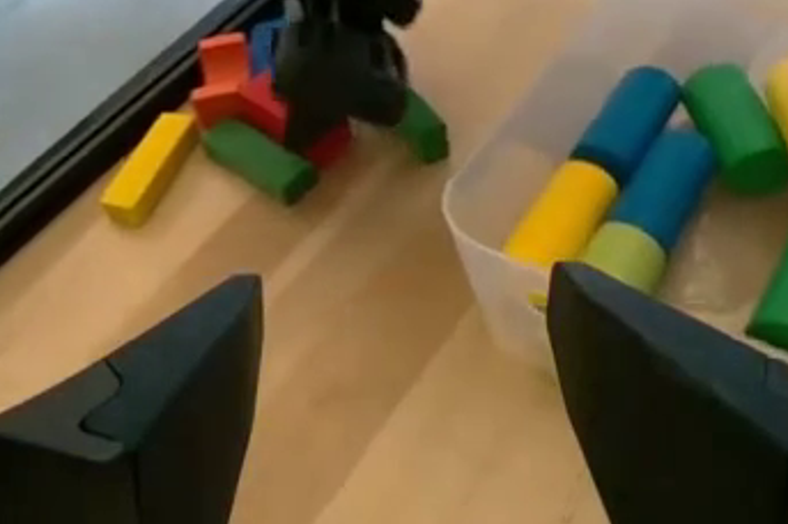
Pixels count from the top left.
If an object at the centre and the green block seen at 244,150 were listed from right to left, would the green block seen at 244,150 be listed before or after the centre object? after
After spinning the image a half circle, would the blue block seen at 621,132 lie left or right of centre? left
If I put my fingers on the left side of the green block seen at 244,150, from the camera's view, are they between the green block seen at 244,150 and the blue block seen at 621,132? no
